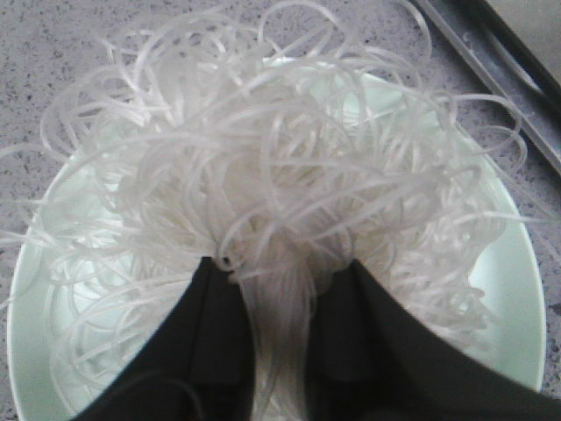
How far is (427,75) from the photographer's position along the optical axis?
19.6cm

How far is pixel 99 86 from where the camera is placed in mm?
198

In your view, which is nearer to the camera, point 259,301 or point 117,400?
point 117,400

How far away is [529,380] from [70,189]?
17.4cm

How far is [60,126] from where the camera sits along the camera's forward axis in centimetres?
19.2

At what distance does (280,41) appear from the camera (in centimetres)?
20.4

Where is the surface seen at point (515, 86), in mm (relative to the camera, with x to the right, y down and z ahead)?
(91, -41, 169)

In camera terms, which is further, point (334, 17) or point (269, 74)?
point (334, 17)

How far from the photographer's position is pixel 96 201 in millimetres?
167

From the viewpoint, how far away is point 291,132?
12.2 cm

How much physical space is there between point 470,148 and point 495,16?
0.051 m

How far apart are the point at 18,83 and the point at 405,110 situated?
6.87 inches

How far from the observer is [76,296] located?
0.160 m

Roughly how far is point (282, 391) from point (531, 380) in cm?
9.0

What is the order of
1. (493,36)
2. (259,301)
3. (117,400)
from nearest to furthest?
(117,400)
(259,301)
(493,36)

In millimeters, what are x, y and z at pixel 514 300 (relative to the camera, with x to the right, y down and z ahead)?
(82, 38, 152)

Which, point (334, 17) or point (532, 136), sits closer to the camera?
point (532, 136)

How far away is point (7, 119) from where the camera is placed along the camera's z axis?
196 mm

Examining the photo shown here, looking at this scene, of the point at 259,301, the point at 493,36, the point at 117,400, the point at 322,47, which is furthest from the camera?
the point at 322,47

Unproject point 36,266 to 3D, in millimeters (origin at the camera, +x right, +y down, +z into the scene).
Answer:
(-88, 27, 156)

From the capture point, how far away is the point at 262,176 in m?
0.113

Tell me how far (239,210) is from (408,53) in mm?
132

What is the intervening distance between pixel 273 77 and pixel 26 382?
0.423ft
